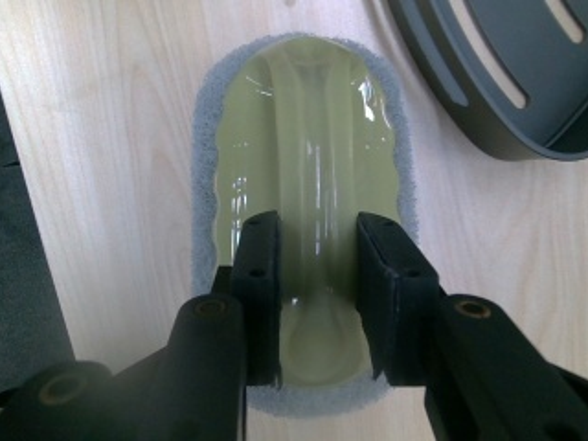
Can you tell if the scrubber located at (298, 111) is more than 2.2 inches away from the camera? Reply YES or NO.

YES.

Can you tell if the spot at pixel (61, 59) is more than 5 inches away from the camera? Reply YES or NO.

YES.

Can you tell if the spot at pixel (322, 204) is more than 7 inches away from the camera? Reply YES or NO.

NO.

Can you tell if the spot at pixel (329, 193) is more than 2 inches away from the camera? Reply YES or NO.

YES.

